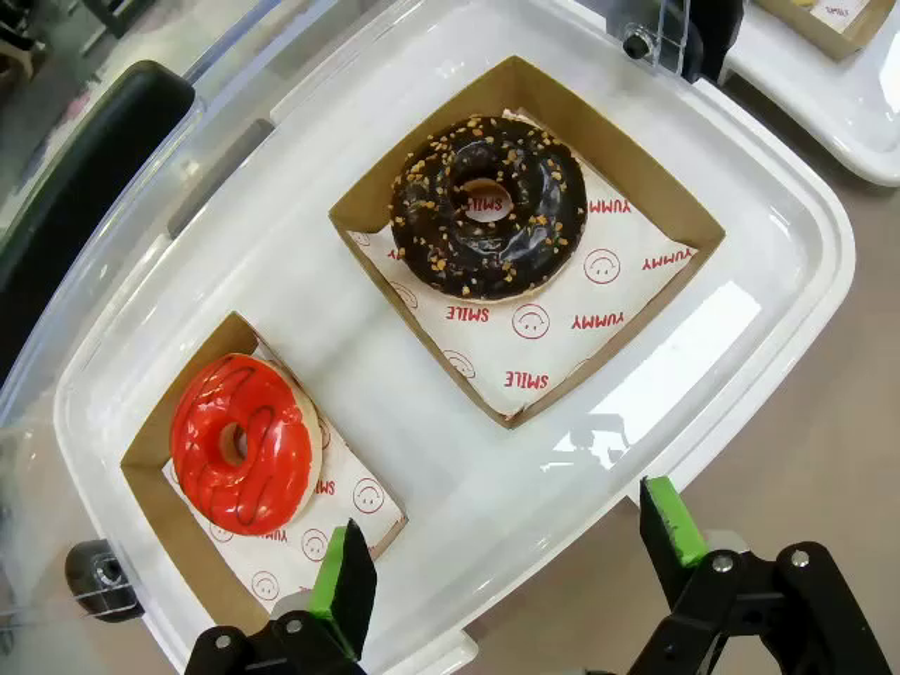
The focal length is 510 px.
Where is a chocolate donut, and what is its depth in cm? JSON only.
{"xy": [470, 259], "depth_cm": 22.2}
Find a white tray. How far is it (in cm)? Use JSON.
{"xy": [495, 499], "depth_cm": 23.6}
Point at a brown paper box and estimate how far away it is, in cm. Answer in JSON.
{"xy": [513, 85], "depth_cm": 24.0}
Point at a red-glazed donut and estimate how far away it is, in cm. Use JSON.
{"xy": [239, 394], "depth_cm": 23.7}
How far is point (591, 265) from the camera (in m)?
0.23
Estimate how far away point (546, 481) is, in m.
0.23
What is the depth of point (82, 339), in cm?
30.2
